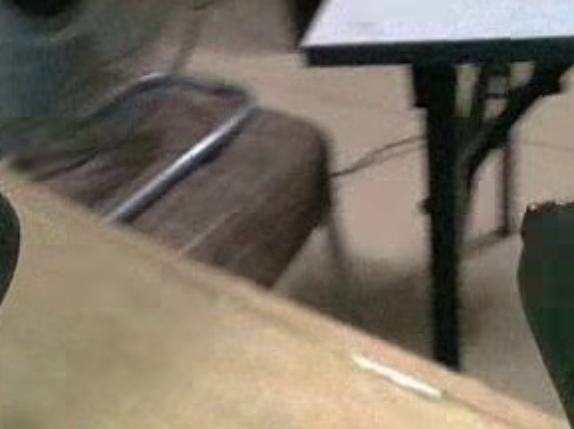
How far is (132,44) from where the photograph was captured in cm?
82.0

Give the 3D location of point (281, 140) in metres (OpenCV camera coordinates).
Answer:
(-0.008, -0.083, 0.903)

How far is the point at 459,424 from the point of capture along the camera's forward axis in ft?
0.902

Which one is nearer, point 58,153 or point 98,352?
point 98,352

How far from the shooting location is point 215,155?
0.894 metres

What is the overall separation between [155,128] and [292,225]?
197mm

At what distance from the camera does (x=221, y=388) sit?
30.6 cm

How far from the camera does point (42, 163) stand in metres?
0.867

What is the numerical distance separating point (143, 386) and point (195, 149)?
23.41 inches

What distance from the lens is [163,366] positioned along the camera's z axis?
319 mm

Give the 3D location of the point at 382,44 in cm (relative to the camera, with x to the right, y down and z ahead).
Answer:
(5.5, -9.9, 47.4)

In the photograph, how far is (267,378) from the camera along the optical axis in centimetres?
30.5

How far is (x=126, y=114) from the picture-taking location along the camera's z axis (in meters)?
0.931

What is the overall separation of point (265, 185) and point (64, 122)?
22.6 centimetres

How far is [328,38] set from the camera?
0.487 meters

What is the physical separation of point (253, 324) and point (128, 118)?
2.123 ft

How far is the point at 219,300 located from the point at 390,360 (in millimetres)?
78

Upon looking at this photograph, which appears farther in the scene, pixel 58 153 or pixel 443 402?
pixel 58 153

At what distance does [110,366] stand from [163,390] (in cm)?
2.9

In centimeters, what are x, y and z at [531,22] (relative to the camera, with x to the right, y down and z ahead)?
(13.4, -10.6, 45.5)
